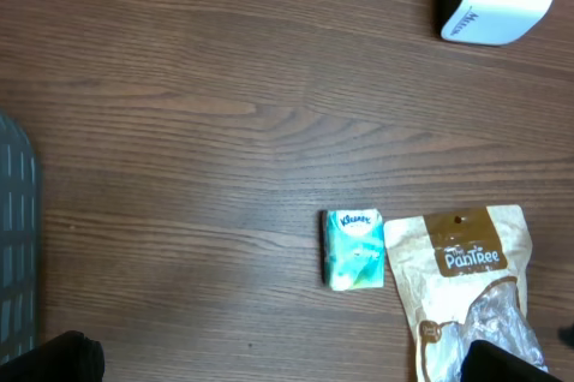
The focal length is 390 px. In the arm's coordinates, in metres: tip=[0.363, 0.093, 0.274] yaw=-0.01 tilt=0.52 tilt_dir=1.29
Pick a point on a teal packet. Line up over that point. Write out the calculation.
Teal packet: at (354, 246)
Where the gripper would land: (231, 265)
Offset right in the picture: about 0.110 m
Offset up in the picture: about 0.020 m
Picture right, in the arm's axes = (cos(yaw), sin(yaw)) = (cos(-0.01), sin(-0.01)) = (1.000, -0.010)
Picture up, in the arm's axes = (-sin(yaw), cos(yaw)) = (0.010, 1.000)
Move = offset right * picture right + offset up * picture up = 0.110 * (1.000, -0.010) + 0.020 * (0.010, 1.000) = (0.110, 0.019) m
Target = tip + move = (0.363, 0.093) + (0.110, 0.019) = (0.473, 0.112) m
Length of the move = sqrt(0.110^2 + 0.019^2) = 0.112 m
Lined up already (within 0.02 m)? 0.112 >= 0.02, so no
